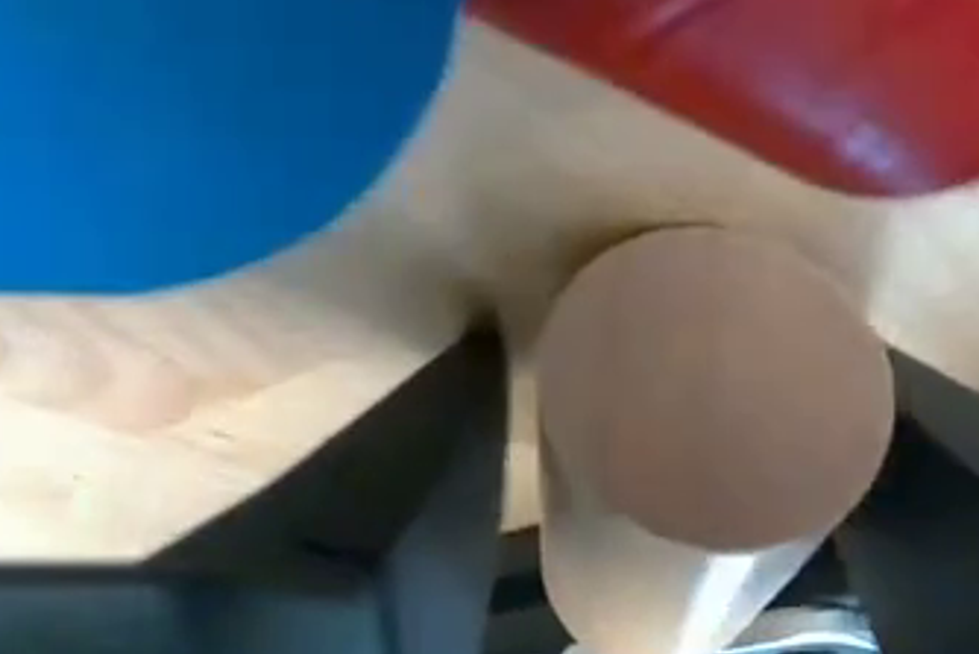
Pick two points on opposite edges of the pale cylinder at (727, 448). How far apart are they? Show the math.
True size: about 2.9 cm
Edge pixels: (544, 456), (890, 442)
Apparent size = sqrt((890 - 544)^2 + (456 - 442)^2) = 346 px
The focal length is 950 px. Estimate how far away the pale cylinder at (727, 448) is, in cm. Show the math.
Distance from the camera = focal length * true size / apparent size = 950 * 2.9 / 346 = 8.0 cm
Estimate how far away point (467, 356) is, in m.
0.096
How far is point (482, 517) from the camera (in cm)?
8.9
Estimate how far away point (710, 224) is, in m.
0.083
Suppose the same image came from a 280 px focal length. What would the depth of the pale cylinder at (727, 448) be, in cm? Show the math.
Distance from the camera = focal length * true size / apparent size = 280 * 2.9 / 346 = 2.3 cm
